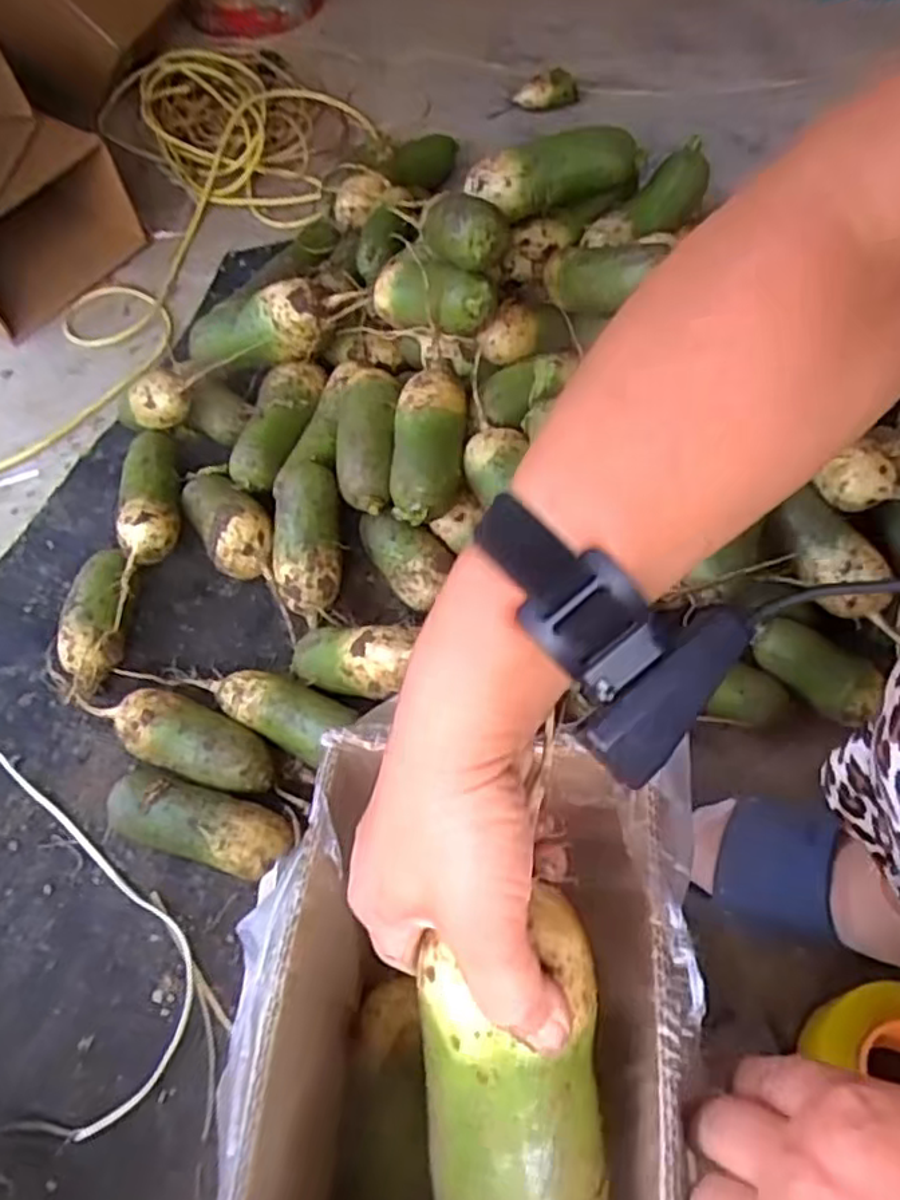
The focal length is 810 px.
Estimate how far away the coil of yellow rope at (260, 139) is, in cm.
116.7
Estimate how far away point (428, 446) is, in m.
0.72
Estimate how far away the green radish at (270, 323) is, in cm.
84.5
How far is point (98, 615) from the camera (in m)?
0.73
